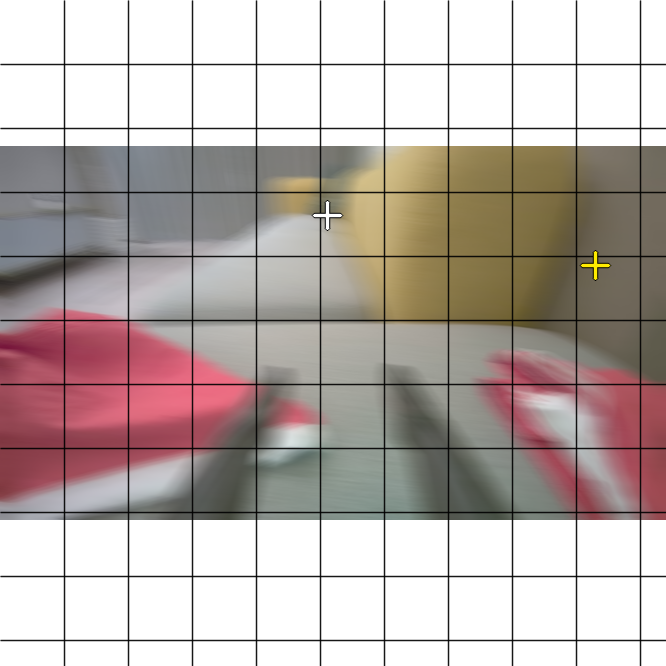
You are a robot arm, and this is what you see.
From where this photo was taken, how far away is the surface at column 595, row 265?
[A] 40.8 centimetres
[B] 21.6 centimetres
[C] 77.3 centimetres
[A]
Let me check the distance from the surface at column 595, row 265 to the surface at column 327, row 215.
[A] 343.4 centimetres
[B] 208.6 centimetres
[B]
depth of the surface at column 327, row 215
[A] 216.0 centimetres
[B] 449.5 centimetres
[A]
